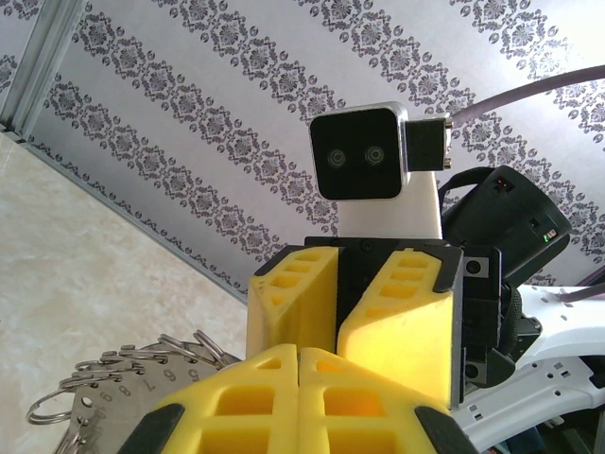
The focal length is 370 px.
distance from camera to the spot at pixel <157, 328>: 19.9 inches
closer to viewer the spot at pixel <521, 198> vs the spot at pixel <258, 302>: the spot at pixel <258, 302>
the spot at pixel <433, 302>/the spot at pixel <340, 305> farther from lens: the spot at pixel <340, 305>
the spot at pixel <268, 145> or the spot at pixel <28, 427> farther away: the spot at pixel <268, 145>
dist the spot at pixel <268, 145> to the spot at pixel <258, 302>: 21.8 inches
